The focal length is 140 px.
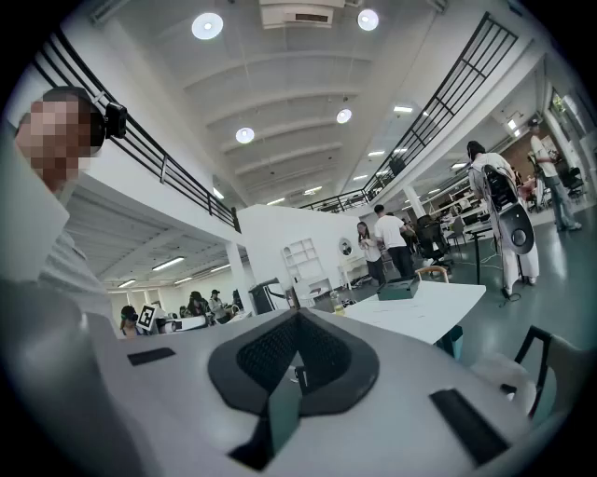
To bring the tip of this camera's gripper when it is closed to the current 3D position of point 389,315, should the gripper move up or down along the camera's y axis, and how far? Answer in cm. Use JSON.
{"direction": "down", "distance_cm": 35.7}

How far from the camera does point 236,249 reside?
346.2 centimetres

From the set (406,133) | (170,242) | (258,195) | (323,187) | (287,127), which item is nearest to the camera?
(170,242)

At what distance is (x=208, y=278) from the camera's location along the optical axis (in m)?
5.83

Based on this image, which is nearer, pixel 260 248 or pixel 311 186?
pixel 260 248

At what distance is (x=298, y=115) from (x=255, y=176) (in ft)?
11.38

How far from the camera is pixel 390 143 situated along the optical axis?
5.80 metres

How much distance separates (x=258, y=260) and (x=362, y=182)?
28.709 ft

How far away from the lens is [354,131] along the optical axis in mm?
5033

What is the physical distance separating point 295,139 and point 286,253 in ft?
15.77

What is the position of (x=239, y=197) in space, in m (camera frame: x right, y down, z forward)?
(-2.741, -1.904, 5.936)

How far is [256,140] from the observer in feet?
15.35

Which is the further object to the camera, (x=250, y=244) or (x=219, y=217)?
(x=250, y=244)

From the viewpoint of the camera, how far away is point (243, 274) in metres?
3.34

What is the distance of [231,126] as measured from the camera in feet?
12.31

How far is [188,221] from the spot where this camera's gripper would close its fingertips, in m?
2.48

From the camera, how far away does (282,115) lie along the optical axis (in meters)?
4.07

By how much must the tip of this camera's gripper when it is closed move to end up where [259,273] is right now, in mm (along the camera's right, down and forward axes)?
(-1207, 987, 3997)

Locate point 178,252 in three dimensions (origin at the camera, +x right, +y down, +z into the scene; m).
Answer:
(-3.268, 0.373, 3.101)

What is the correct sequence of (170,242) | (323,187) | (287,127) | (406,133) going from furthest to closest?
(323,187), (287,127), (406,133), (170,242)

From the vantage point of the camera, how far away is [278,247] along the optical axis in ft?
13.87

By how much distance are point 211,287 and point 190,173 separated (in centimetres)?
519.6

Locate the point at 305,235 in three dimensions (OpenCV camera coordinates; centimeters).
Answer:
(16.8, -11.8, 430.1)

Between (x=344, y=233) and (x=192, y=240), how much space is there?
13.952ft

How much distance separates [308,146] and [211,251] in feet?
19.43

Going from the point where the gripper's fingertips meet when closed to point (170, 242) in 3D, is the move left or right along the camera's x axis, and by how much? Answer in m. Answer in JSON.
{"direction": "left", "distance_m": 2.847}

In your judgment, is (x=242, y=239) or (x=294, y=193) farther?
(x=294, y=193)
